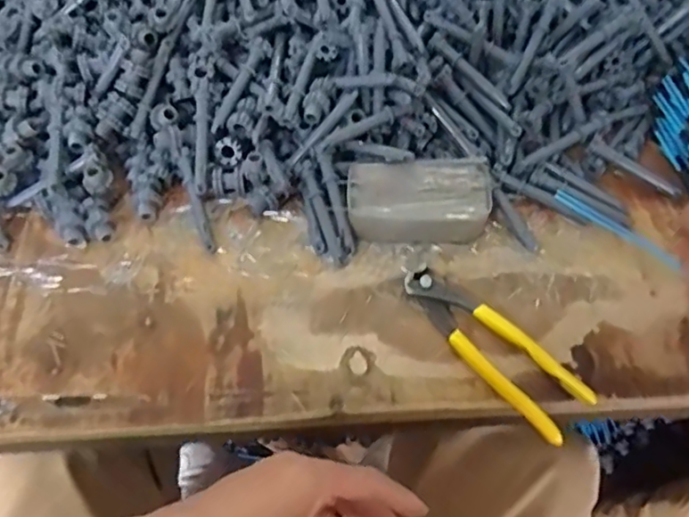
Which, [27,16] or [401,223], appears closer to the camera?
[401,223]

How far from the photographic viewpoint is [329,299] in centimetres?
49.1

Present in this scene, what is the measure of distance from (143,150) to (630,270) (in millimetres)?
437

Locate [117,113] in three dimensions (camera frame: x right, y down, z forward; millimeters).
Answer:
(-199, -127, 540)

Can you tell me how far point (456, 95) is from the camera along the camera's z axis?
532 mm

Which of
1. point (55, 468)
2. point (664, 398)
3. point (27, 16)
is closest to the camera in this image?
point (664, 398)

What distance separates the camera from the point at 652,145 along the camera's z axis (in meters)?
0.559

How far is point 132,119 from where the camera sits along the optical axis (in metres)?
0.546

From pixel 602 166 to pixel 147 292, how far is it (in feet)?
1.343

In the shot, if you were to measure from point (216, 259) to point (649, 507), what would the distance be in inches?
30.07

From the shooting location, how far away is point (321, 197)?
0.509m

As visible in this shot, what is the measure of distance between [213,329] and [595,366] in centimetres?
30.0

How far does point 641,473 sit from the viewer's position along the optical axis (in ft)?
3.206

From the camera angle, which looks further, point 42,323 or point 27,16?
point 27,16

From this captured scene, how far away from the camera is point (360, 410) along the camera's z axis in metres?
0.443

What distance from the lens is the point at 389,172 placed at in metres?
0.503

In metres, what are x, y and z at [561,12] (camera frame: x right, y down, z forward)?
(0.200, -0.227, 0.541)

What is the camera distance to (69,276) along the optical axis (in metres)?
0.504

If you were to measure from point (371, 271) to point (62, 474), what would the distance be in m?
0.299

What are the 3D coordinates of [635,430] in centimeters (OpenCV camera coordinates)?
(49.3, 29.2, 98.6)

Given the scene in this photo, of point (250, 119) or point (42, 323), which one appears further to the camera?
point (250, 119)

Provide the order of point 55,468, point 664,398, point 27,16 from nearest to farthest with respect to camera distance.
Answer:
1. point 664,398
2. point 55,468
3. point 27,16

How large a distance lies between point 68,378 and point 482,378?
311 millimetres
